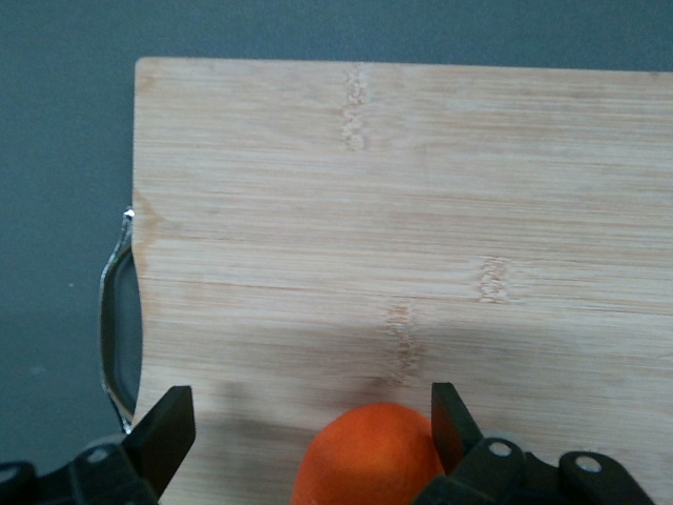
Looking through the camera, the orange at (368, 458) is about 13.7 centimetres away.
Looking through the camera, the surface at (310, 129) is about 16.3 centimetres away.
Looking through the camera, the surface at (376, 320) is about 16.8 centimetres away.
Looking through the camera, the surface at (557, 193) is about 15.8 centimetres away.
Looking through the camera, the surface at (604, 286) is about 15.9 centimetres away.
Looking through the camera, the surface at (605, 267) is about 15.9 centimetres away.
